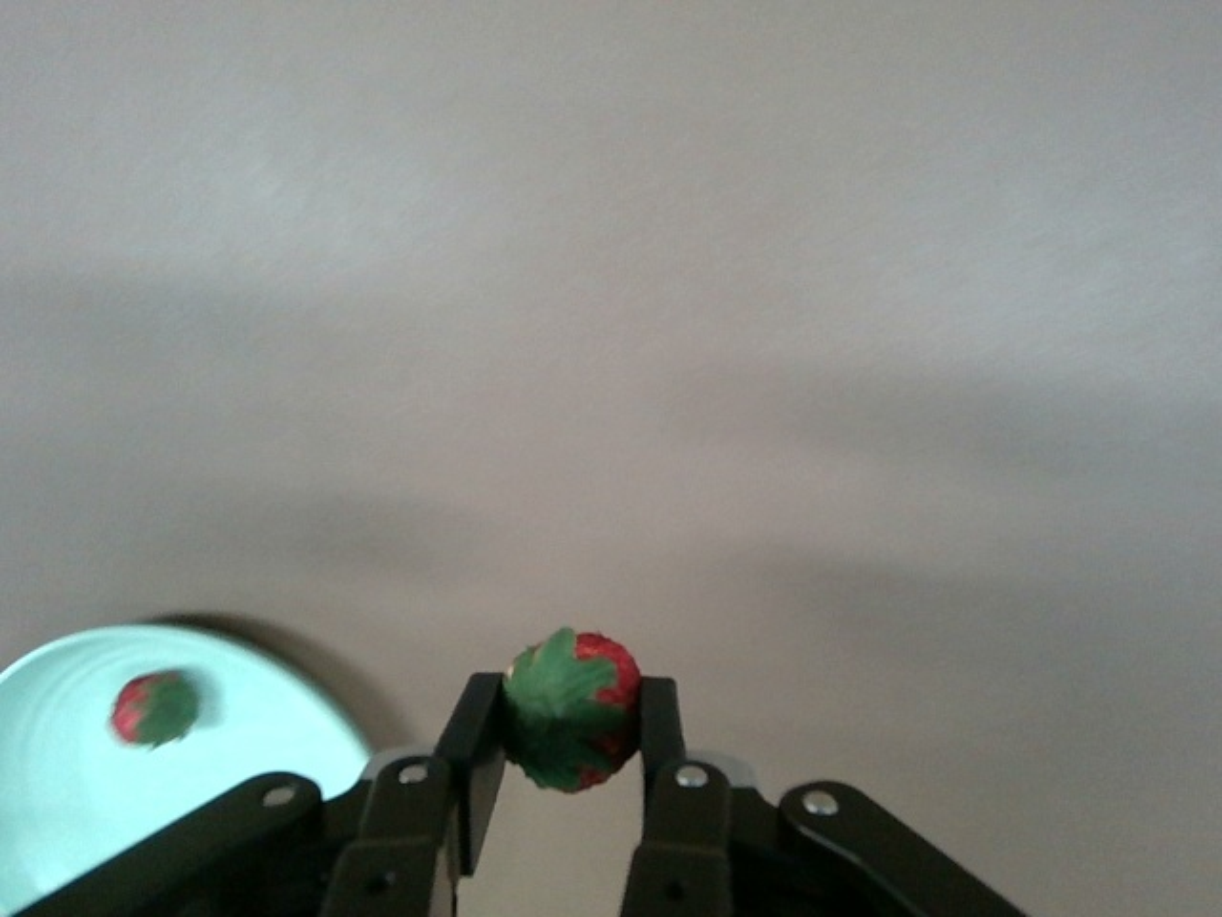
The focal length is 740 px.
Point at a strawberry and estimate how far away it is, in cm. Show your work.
Pixel: (569, 711)
Opposite edges: (566, 791), (574, 631)
Size in pixels = √((574 − 566)² + (791 − 631)²) = 160 px
Physical size ≈ 3.3 cm
Depth = focal length × physical size / size in pixels = 740 × 3.3 / 160 = 15.3 cm
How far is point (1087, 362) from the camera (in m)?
0.280
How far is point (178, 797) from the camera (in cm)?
34.1
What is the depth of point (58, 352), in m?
0.300
